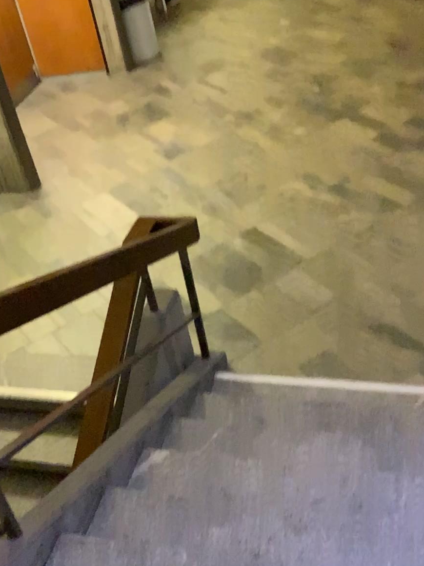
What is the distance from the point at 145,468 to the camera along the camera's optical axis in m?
3.04

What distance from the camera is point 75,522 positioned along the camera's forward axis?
265 centimetres

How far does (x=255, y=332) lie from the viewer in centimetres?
446

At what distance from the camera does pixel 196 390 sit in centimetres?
380

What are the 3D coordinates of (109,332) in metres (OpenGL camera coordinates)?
(-0.44, -0.21, -3.28)

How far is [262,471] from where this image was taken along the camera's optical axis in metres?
2.93

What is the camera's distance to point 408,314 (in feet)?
14.5

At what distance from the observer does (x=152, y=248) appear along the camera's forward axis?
320cm

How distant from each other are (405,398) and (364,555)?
52.7 inches

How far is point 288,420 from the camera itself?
3.40 m

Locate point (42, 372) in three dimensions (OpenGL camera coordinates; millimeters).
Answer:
(-1013, -538, -4631)

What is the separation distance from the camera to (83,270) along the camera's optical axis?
2.74 meters

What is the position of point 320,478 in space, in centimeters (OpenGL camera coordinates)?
(40, -72, -283)
